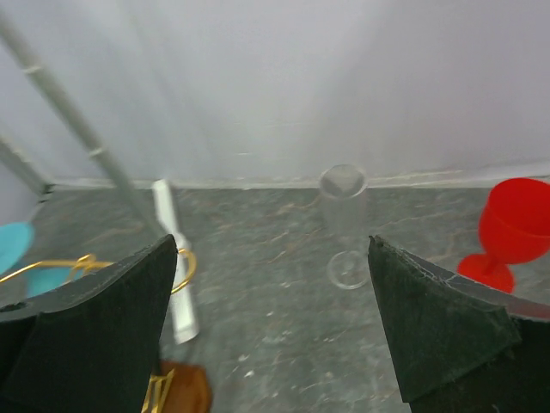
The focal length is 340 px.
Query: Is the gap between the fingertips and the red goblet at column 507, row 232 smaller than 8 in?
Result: nope
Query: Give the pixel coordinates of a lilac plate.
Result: I don't see any lilac plate in this image.
